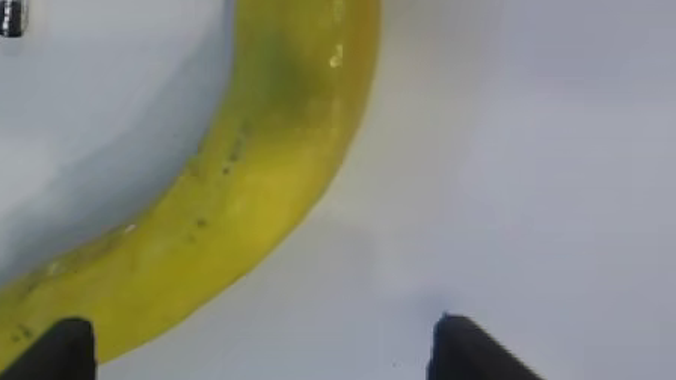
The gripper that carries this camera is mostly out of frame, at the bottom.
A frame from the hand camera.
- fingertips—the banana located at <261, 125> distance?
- 0.066 m
